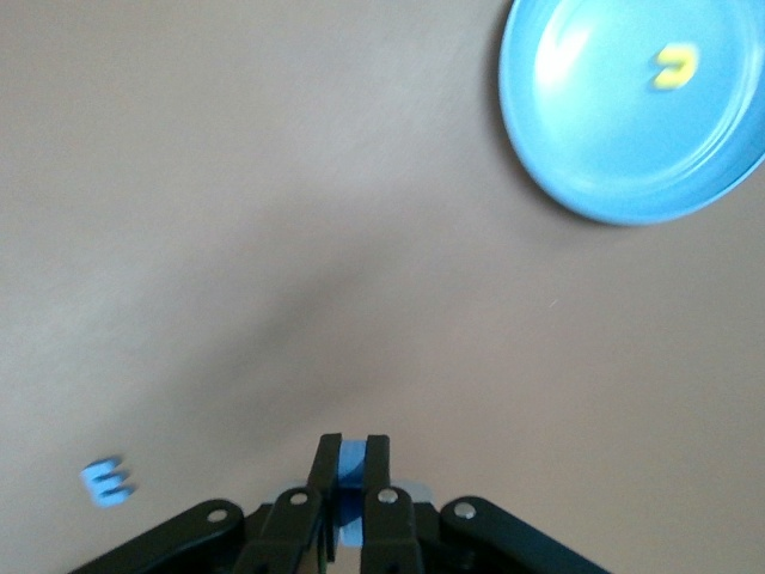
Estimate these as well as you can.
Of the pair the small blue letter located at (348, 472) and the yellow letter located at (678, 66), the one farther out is the yellow letter.
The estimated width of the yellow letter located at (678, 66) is 2.6 centimetres.
